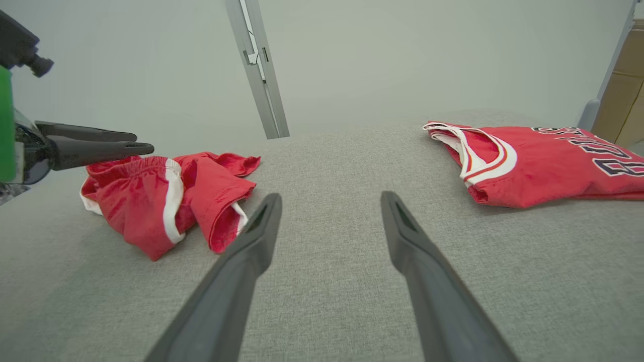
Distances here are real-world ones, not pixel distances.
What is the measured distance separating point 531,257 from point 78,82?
106.4cm

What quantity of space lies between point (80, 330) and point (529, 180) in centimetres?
43.0

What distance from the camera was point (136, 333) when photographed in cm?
19.0

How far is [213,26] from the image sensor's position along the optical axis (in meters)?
0.62

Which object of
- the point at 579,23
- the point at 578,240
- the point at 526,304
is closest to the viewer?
the point at 526,304

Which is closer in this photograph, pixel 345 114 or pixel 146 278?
pixel 146 278

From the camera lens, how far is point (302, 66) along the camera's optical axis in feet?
2.21

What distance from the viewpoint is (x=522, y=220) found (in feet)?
0.73

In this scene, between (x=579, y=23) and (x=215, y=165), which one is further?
(x=579, y=23)

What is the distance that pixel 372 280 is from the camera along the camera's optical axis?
19.7cm

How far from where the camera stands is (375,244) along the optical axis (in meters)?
0.22

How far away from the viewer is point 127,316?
7.95 inches

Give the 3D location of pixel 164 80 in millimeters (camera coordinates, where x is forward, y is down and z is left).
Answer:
(689, -285, 445)

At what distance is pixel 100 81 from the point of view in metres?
0.69

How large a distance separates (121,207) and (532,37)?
0.96 meters

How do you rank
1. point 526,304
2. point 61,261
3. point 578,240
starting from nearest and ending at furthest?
1. point 526,304
2. point 578,240
3. point 61,261

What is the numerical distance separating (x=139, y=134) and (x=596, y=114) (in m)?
1.43

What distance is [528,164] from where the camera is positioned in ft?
0.82

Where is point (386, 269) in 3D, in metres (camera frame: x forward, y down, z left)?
(0.203, 0.073, -0.053)

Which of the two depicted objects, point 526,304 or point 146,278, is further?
point 146,278

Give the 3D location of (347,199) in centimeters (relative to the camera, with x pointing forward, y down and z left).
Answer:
(27.6, 2.1, -2.9)

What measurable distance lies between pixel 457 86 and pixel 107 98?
1028mm

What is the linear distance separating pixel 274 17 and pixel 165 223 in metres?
0.59
